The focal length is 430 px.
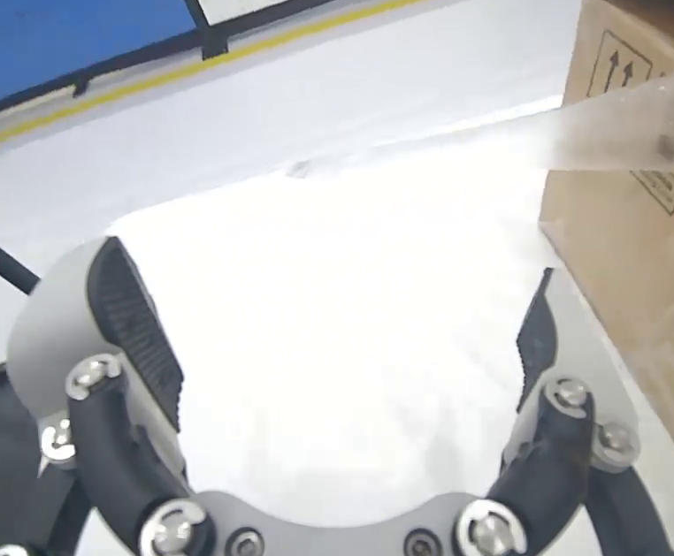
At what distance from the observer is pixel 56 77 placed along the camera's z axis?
1996mm

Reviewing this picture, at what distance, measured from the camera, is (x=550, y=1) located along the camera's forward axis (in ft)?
5.562

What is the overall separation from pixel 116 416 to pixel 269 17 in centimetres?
237.7

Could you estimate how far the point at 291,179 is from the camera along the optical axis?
387 millimetres

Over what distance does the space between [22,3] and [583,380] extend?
2.506 m

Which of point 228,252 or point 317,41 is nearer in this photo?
point 228,252

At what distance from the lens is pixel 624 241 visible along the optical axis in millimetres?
203

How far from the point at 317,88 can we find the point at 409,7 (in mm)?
701

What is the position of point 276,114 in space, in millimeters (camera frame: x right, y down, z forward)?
(-236, -642, 1615)

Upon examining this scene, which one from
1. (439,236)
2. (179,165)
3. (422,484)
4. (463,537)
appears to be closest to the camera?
(463,537)

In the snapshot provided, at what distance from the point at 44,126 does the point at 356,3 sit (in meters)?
1.658

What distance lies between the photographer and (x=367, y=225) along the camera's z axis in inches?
13.31

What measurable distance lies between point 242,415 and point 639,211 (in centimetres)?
24.6

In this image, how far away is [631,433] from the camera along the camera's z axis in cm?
8.1

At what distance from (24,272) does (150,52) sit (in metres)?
1.963

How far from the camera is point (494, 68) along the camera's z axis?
1508mm

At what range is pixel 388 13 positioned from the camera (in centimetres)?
189.8

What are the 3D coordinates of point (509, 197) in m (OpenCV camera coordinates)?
(0.133, -0.062, 0.322)

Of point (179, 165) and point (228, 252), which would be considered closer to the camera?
point (228, 252)

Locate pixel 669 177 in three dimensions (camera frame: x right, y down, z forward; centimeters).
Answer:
(12.8, -3.9, 15.7)

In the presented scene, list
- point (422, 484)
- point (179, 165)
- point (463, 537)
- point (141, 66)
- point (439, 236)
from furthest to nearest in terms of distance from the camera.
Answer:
point (141, 66)
point (179, 165)
point (439, 236)
point (422, 484)
point (463, 537)

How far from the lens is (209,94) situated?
1809 mm
